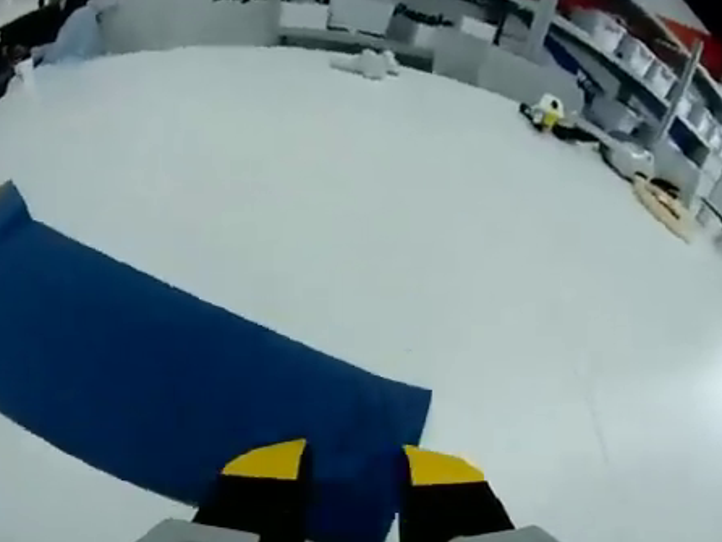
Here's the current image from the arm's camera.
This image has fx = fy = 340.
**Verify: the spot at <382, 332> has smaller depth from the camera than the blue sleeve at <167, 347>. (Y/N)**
N

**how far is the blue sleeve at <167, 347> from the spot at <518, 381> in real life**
21.0 cm

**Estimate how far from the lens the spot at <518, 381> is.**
19.5 cm

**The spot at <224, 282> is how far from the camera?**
20.2 cm

